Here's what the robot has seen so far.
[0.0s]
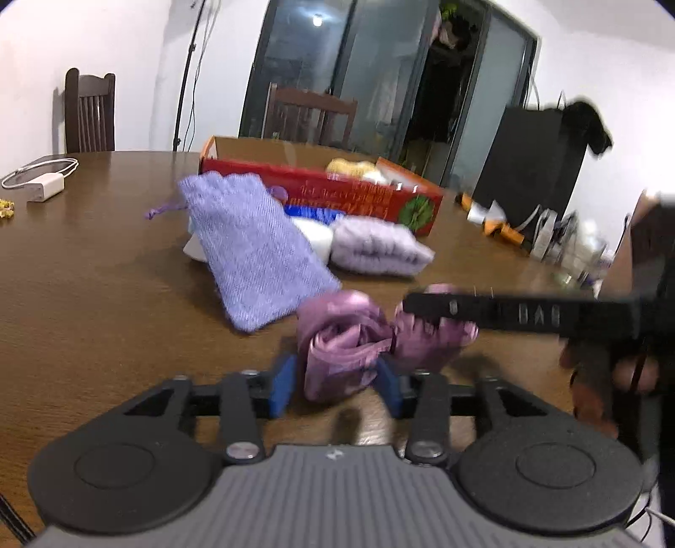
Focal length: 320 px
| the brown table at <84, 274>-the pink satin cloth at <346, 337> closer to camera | the pink satin cloth |
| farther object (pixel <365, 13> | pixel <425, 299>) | pixel <365, 13> |
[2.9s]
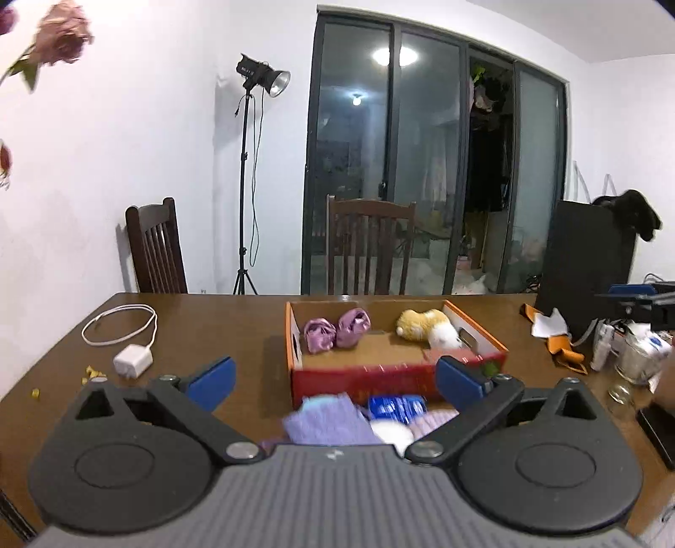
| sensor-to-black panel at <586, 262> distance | 569 mm |
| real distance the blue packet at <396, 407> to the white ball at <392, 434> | 59 mm |
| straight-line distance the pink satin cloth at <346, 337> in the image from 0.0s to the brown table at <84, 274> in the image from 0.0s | 219 mm |
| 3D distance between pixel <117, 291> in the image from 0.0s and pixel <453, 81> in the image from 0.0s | 3342 mm |
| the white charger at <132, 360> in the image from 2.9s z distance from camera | 407 mm |
